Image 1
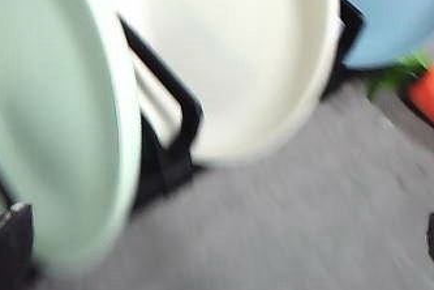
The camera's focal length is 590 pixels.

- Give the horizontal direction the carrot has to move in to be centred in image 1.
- Left.
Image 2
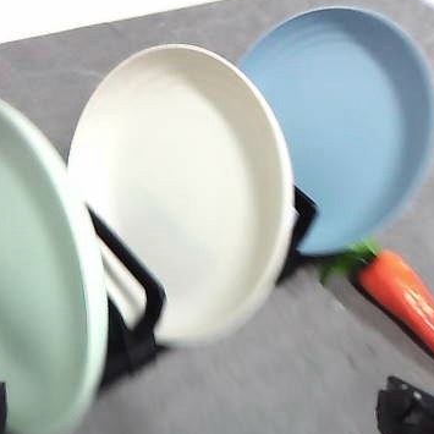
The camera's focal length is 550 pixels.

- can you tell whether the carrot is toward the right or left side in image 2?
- Right.
